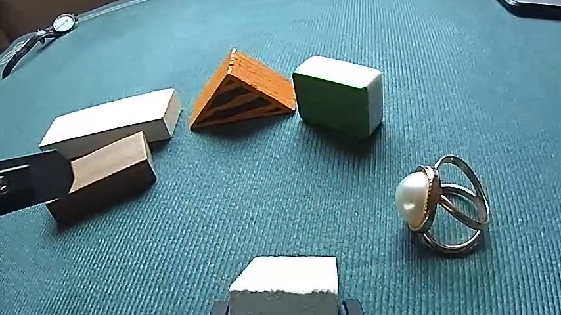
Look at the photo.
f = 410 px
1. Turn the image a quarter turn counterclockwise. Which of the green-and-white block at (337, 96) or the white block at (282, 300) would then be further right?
The white block
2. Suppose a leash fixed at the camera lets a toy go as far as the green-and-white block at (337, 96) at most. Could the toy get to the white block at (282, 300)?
Yes
